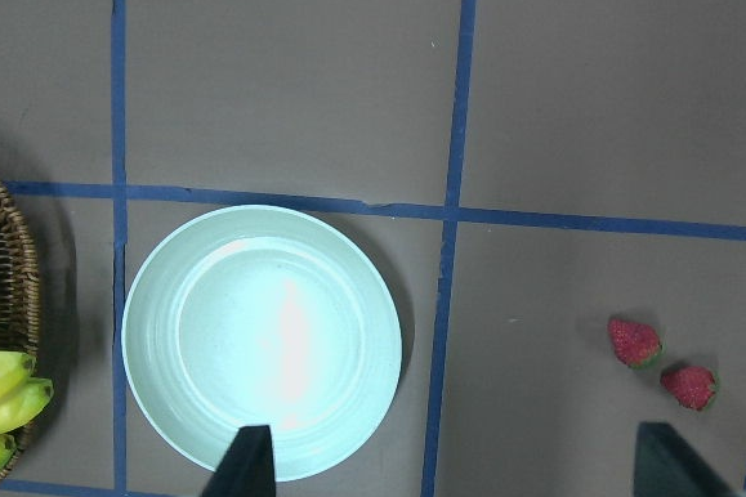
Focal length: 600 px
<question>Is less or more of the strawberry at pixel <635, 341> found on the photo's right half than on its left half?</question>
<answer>More.</answer>
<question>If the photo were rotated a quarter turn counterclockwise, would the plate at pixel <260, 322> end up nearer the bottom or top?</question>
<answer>Bottom.</answer>
